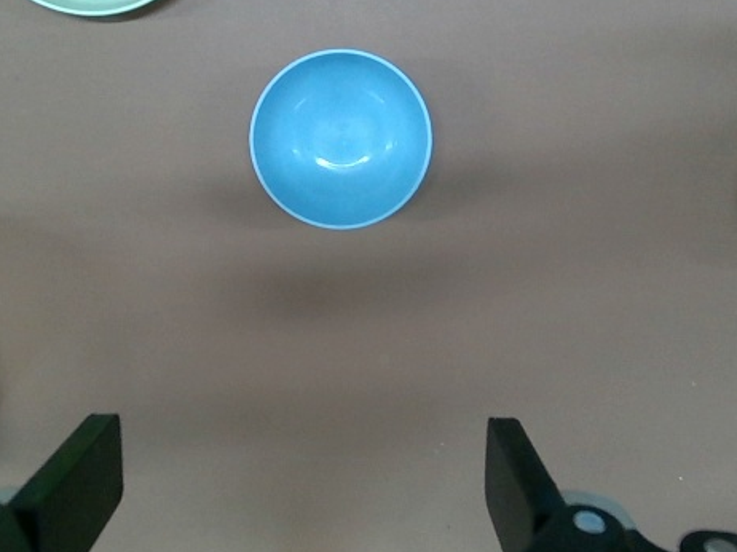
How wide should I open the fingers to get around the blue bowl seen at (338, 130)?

Probably around 5.3 in.

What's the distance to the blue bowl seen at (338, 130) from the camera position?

Estimated at 19.4 in.

